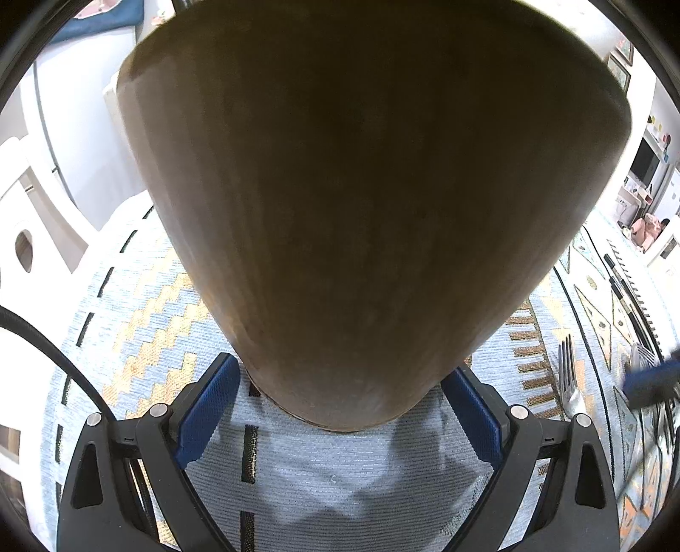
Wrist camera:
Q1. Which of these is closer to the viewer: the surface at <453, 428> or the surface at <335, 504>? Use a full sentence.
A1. Of the two, the surface at <453, 428> and the surface at <335, 504>, the one nearest the camera is the surface at <335, 504>.

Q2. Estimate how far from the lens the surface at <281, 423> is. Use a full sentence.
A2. Seen from the camera, the surface at <281, 423> lies at a depth of 3.9 inches.

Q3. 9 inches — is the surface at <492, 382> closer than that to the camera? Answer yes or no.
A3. Yes

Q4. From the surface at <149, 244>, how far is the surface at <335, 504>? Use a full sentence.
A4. The surface at <149, 244> and the surface at <335, 504> sit about 7.8 inches from each other.

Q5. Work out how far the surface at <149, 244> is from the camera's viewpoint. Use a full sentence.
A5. In this image, the depth of the surface at <149, 244> is roughly 6.1 inches.

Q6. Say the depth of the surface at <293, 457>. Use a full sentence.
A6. From the look of it, the surface at <293, 457> is 3.5 inches from the camera.

